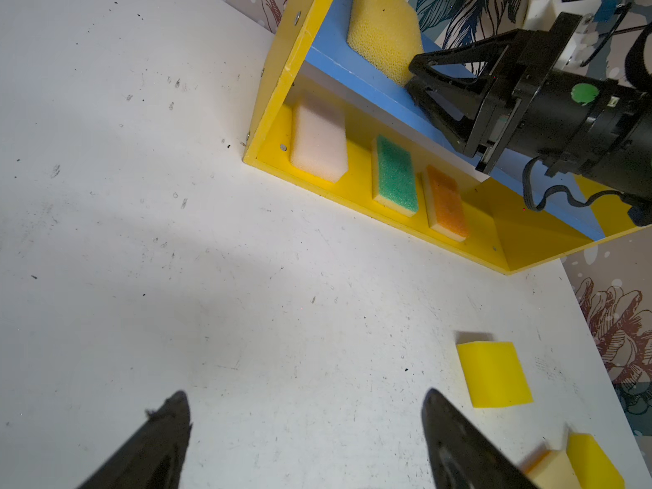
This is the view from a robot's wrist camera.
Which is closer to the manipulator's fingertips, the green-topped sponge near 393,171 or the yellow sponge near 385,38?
the yellow sponge

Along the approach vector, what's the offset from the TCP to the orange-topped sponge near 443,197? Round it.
0.37 m

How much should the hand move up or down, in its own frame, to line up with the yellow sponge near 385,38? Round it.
0.13 m up

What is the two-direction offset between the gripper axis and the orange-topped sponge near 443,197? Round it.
0.23 m to the right and 0.05 m down

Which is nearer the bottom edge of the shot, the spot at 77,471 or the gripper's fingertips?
the spot at 77,471

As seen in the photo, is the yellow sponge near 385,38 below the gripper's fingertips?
no

